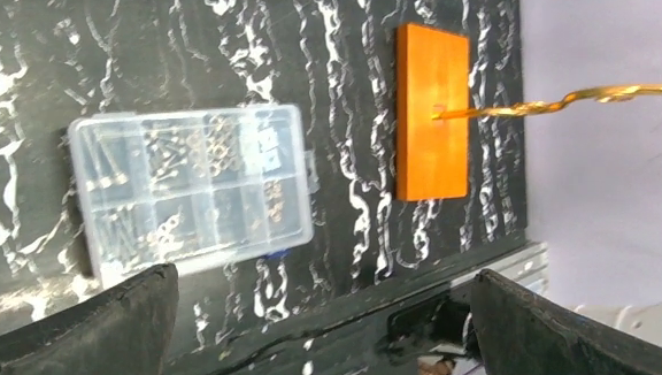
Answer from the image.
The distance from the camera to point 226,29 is 47 cm.
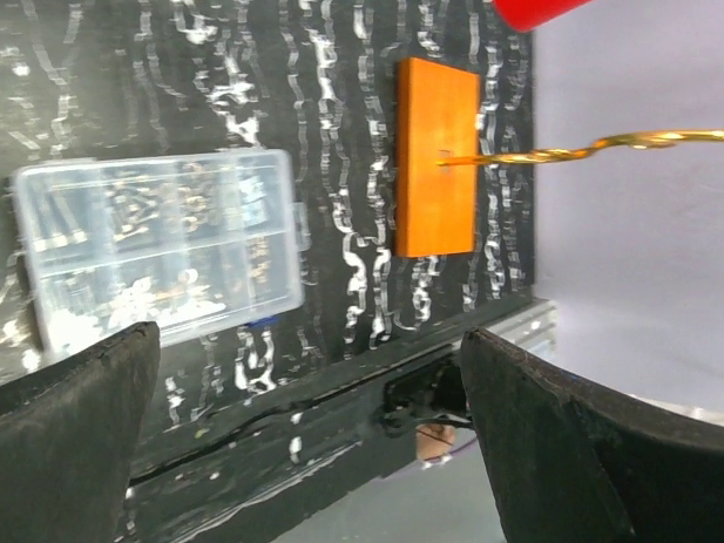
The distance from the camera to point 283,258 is 43 cm.
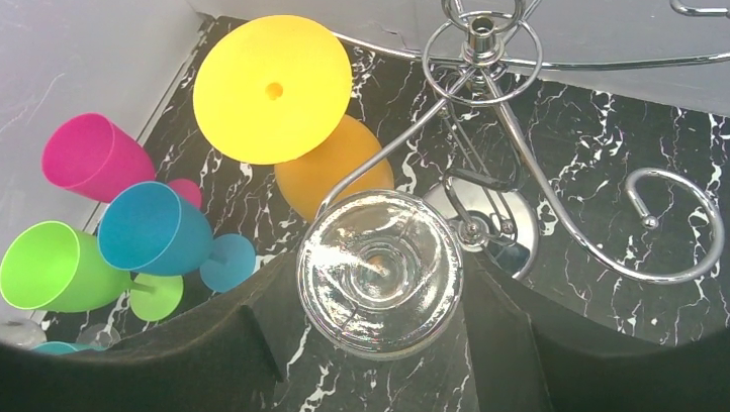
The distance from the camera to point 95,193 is 47 cm.
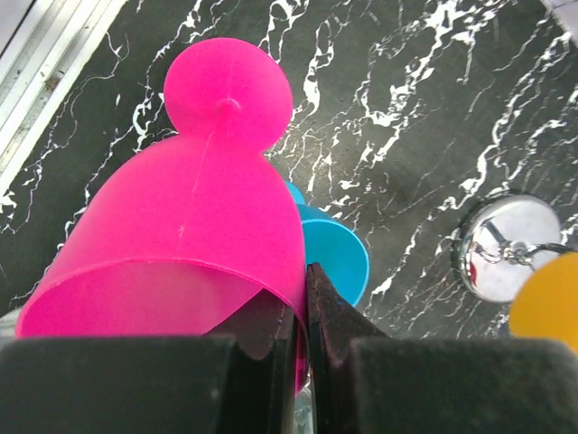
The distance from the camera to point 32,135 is 36 cm.
